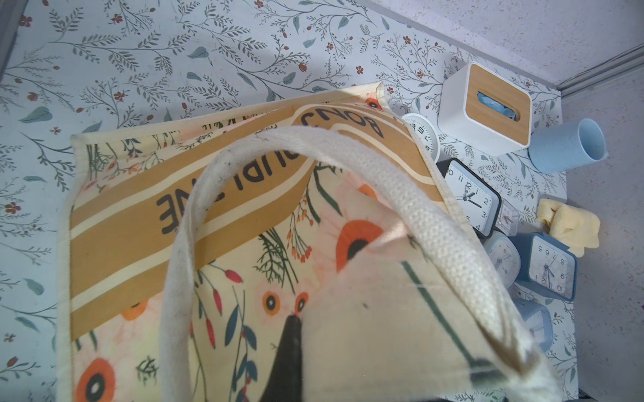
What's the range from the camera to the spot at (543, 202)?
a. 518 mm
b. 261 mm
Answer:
a
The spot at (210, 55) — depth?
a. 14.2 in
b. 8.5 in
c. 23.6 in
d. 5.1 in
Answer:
a
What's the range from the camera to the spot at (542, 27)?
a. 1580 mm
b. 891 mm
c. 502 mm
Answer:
c
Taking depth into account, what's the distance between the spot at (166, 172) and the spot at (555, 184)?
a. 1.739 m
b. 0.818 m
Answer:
b
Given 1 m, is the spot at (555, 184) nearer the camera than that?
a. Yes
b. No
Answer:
a
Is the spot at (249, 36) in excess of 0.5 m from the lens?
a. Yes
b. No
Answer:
b
